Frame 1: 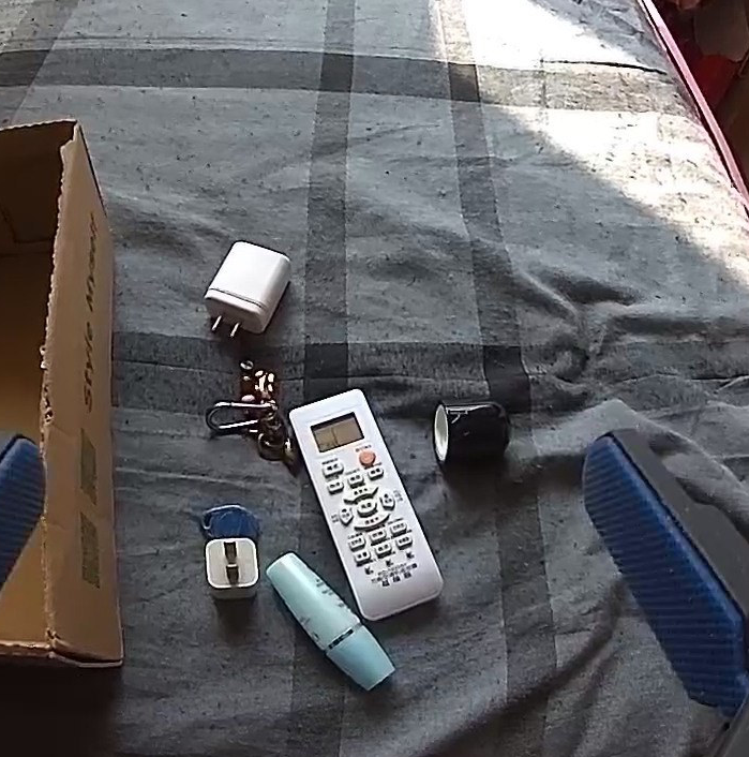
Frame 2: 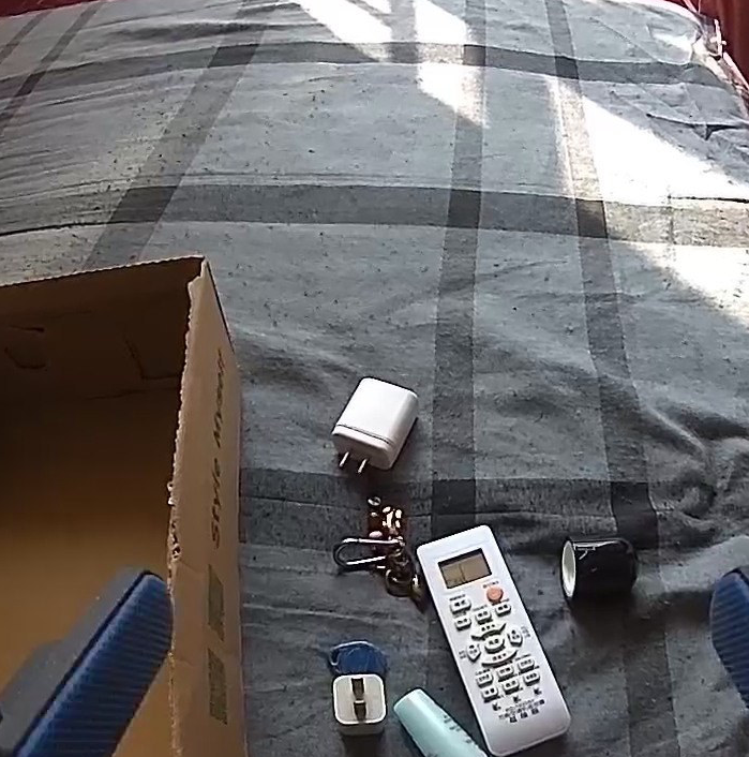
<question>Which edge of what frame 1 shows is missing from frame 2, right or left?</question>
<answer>right</answer>
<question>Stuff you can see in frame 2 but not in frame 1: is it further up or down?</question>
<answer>up</answer>
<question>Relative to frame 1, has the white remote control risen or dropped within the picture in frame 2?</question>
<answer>dropped</answer>
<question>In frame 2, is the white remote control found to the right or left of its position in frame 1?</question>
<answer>right</answer>
